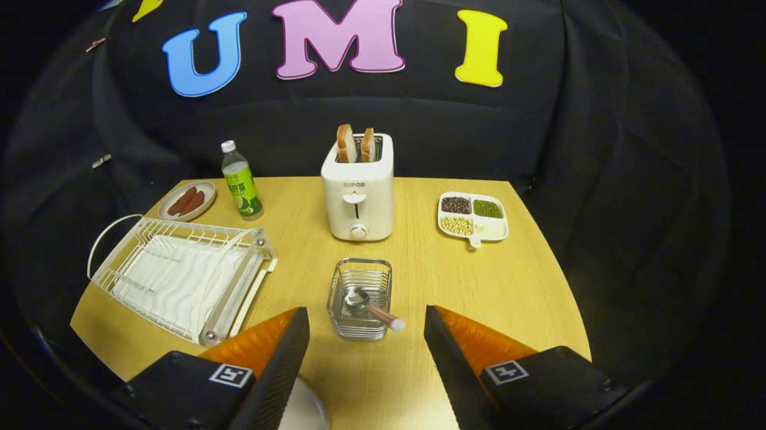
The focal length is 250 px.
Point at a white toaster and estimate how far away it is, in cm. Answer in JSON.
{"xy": [358, 183], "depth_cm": 39.3}
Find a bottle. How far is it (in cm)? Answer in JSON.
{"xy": [238, 175], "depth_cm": 47.2}
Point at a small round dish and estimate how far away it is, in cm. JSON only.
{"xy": [204, 187], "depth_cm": 65.9}
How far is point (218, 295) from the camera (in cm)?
35.8
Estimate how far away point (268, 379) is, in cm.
6.7
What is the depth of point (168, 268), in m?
0.396
